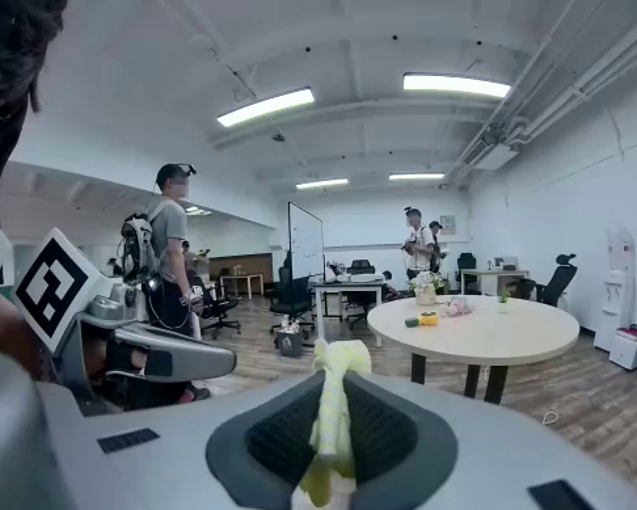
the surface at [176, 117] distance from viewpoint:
2.78 m
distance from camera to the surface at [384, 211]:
5.38 m
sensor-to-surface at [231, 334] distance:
2.84 m
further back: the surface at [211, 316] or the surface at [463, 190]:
The surface at [463, 190]
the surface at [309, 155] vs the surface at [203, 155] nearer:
The surface at [203, 155]
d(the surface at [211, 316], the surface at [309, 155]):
3.99 m
